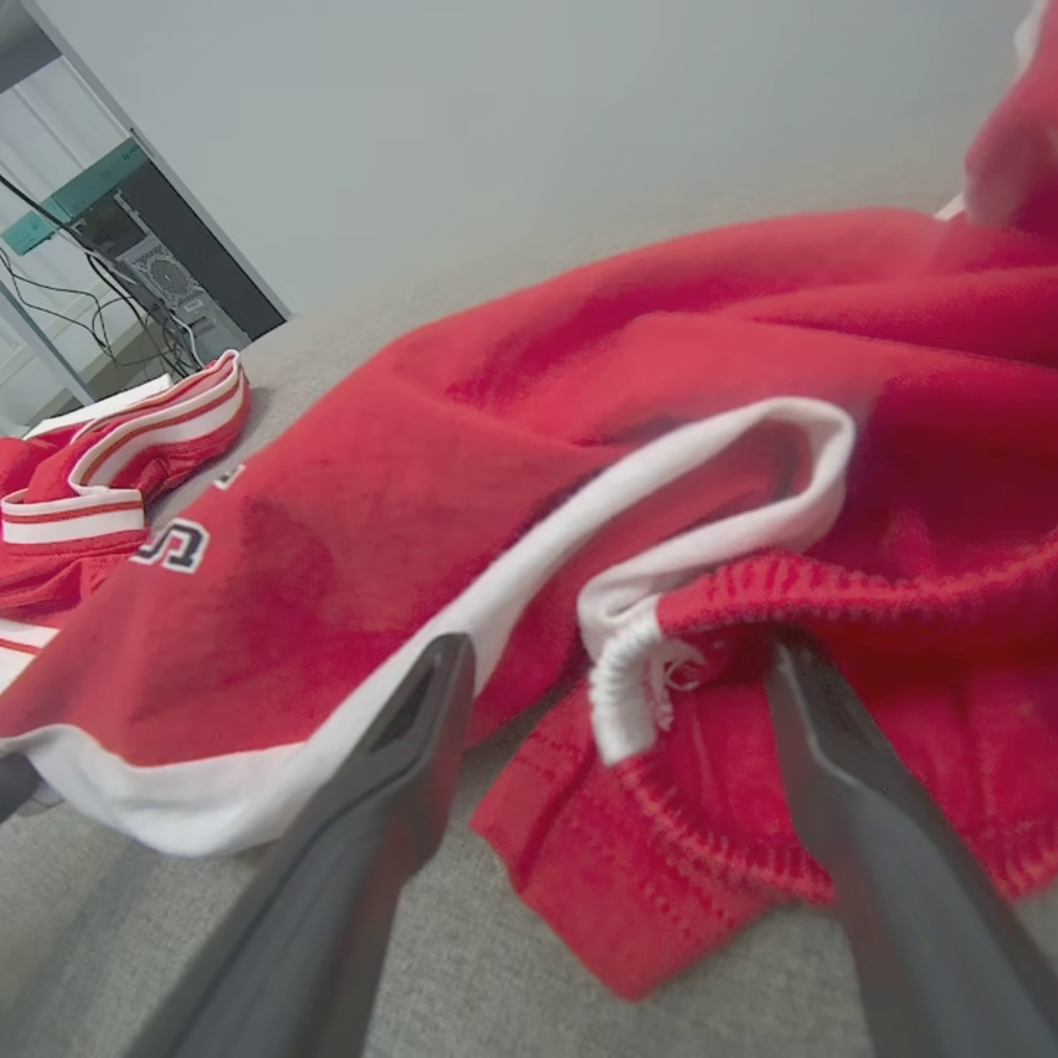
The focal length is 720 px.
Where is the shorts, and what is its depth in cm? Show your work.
Position in the image: (847, 384)
Opposite edges: (688, 235), (1027, 894)
Apparent span = √((1027 − 688)² + (894 − 235)²) = 741 px
True span ≈ 9.8 cm
Distance = focal length × true span / apparent span = 720 × 9.8 / 741 = 9.5 cm
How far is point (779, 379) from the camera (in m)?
0.093
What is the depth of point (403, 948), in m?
0.122
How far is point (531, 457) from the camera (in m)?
0.100
